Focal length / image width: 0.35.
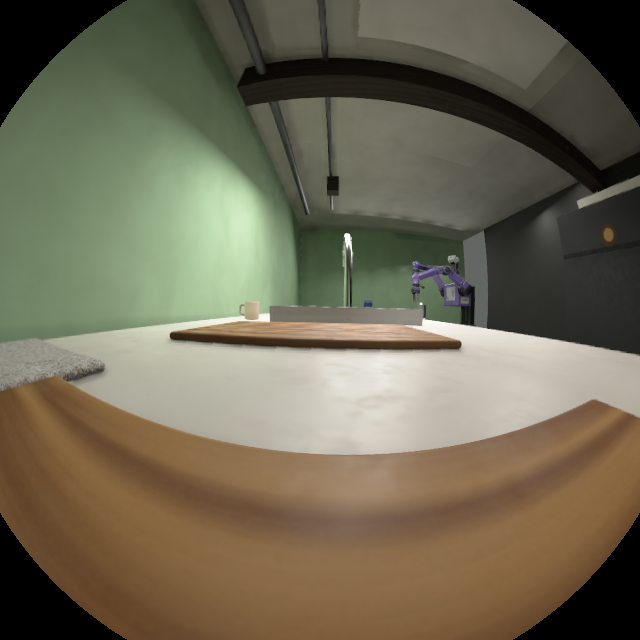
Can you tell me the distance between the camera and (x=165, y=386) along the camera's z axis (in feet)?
0.541

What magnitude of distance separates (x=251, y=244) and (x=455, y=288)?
6.658 ft

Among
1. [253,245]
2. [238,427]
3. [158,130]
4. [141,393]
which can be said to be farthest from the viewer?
[253,245]

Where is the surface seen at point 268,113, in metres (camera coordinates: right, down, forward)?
(-0.437, -1.754, 1.307)

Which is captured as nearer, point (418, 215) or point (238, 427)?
point (238, 427)

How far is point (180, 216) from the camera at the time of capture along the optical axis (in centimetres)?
83.0

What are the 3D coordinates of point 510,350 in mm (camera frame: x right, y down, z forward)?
(382, 61, 335)

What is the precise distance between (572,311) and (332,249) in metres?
4.224

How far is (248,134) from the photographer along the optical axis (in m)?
1.355

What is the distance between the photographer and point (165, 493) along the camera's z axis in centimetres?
4.4

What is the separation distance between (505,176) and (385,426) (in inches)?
126.10

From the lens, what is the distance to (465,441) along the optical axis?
0.096 metres

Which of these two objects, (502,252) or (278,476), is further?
(502,252)

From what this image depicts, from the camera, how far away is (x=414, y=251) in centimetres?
443.1

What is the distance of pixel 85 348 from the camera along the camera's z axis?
241 mm

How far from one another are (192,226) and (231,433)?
1151 mm

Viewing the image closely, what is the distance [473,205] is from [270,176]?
296.9 cm

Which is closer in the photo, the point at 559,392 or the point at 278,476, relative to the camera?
the point at 278,476

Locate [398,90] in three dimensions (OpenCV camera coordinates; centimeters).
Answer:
(48.8, -142.6, 81.2)

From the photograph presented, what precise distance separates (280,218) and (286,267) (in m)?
0.776

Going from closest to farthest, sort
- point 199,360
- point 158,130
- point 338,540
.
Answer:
point 338,540
point 199,360
point 158,130

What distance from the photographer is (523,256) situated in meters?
2.395

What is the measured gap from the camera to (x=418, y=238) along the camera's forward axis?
4.407m
